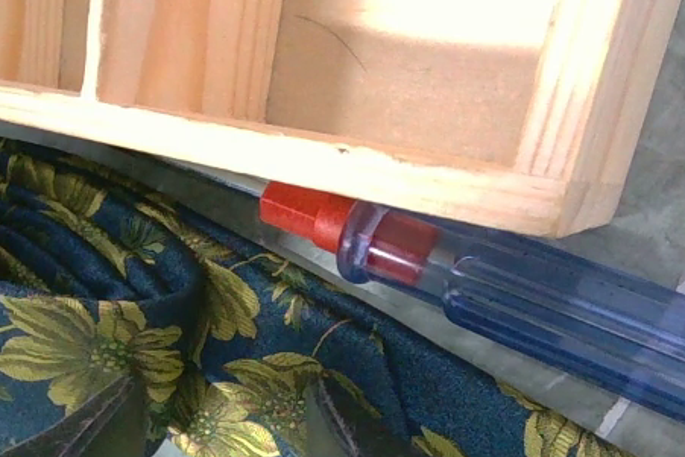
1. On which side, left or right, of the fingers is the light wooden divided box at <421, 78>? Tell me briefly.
Right.
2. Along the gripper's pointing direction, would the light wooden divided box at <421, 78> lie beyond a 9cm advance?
no
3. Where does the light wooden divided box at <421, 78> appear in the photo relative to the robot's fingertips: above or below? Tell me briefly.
The light wooden divided box at <421, 78> appears above the robot's fingertips in the photo.
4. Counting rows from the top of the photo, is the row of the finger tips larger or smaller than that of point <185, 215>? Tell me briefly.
The row number is larger for the finger tips.
